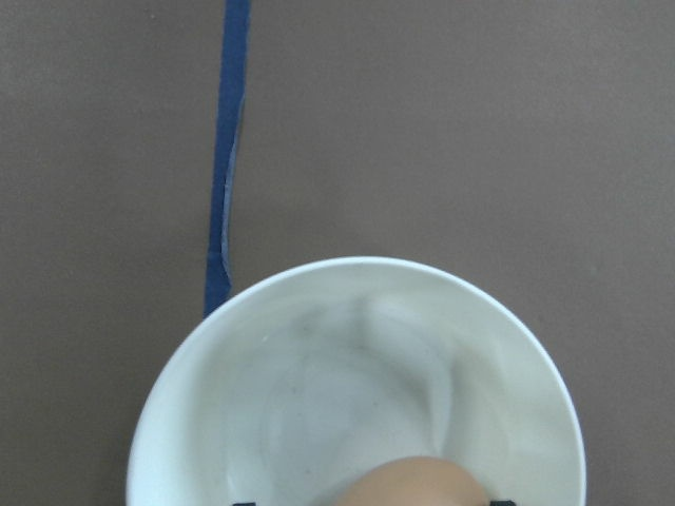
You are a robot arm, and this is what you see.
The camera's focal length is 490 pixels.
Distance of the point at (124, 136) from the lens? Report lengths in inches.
about 7.2 inches
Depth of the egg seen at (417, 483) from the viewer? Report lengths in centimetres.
about 16.7 centimetres
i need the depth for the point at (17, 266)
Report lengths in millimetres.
about 178 millimetres
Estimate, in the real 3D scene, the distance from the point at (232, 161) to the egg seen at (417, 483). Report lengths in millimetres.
about 131 millimetres
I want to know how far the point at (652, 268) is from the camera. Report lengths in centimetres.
about 18.6 centimetres
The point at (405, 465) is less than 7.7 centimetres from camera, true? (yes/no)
no
